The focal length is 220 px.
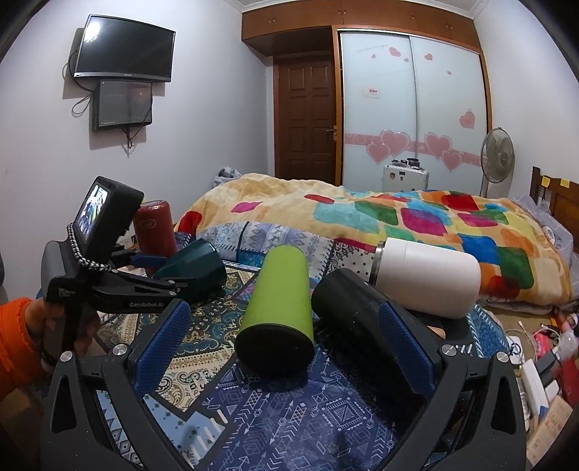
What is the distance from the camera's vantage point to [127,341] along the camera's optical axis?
7.60 inches

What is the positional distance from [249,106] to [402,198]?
6.948 feet

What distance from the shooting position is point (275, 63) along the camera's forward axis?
2.275 m

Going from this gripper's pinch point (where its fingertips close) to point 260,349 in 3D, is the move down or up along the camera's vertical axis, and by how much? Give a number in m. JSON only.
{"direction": "down", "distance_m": 0.048}

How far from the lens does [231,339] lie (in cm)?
21.8

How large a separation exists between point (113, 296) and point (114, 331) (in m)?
0.129

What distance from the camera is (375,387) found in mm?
152

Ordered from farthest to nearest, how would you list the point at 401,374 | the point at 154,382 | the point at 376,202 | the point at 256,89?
the point at 256,89 > the point at 376,202 > the point at 401,374 > the point at 154,382

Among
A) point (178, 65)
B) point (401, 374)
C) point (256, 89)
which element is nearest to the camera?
point (401, 374)

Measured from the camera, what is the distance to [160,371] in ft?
0.232

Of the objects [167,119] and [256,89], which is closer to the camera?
[167,119]

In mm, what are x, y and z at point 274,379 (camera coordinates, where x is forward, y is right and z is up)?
(170, -8, -122)

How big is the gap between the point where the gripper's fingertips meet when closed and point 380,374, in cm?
9.8

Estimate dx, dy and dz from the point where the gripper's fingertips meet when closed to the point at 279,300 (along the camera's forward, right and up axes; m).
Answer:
(0.056, -0.004, -0.014)

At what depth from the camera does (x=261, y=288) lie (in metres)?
0.213

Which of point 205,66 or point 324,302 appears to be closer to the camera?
point 324,302

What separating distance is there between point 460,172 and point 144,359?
2.309 m

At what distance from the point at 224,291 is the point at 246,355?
0.494 ft

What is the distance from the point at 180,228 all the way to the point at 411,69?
7.330 feet

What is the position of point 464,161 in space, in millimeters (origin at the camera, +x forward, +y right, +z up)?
(1454, 1652, 719)

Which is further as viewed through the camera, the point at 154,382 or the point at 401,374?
the point at 401,374

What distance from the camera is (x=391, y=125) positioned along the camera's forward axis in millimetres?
1660

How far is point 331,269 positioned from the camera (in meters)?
0.511

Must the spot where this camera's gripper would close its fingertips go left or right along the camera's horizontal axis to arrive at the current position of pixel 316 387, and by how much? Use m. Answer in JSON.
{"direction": "right", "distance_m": 0.027}

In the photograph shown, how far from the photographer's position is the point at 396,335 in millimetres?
86

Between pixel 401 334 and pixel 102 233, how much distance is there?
19.8 cm

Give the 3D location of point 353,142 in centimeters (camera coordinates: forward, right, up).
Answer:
(186.5, 65.1, 90.6)
